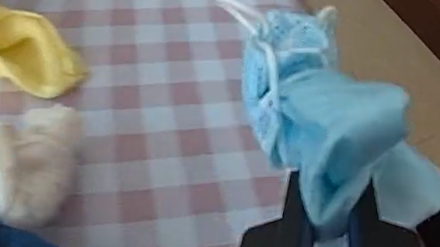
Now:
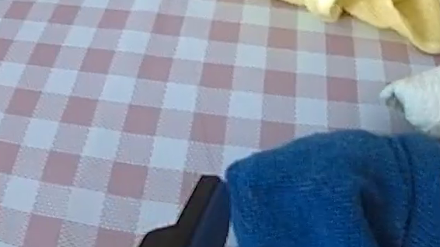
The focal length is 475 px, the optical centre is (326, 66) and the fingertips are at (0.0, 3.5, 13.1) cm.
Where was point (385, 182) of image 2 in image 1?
out of view
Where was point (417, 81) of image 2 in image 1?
out of view
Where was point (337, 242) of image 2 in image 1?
out of view
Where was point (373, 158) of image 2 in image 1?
out of view
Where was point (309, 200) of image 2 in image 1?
out of view
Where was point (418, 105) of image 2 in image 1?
out of view
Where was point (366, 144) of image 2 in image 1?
out of view
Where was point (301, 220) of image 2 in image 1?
out of view
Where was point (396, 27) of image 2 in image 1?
[8, 76]
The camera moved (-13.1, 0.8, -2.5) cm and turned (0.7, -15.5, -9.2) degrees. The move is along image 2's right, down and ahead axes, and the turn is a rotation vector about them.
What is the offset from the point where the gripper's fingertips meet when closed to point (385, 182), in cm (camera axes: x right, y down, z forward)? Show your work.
Match in image 1: out of view, so can't triangulate
Depth ≈ 14.4 cm
Right of the camera = (x - centre x) * depth / focal length = (385 - 326) * 14.4 / 475 = 1.8 cm
Down from the camera = (y - centre y) * depth / focal length = (182 - 66) * 14.4 / 475 = 3.5 cm
From the fingertips = (right, down, depth) - fingertips = (1.8, 3.5, 14.4) - (0.0, 3.5, 13.1) = (1.8, 0.0, 1.3) cm
Between the fingers? maybe
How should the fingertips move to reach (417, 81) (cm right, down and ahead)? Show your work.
Match in image 1: out of view, so can't triangulate
Depth ≈ 18.4 cm
Right of the camera = (x - centre x) * depth / focal length = (417 - 326) * 18.4 / 475 = 3.5 cm
Down from the camera = (y - centre y) * depth / focal length = (81 - 66) * 18.4 / 475 = 0.6 cm
From the fingertips = (right, down, depth) - fingertips = (3.5, 0.6, 18.4) - (0.0, 3.5, 13.1) = (3.5, -2.9, 5.3) cm
Between the fingers? no
